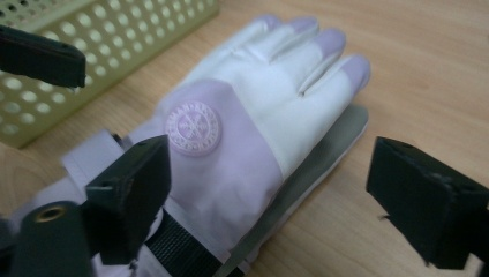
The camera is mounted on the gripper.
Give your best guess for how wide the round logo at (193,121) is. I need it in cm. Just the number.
2.6
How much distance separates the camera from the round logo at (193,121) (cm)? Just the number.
12.7
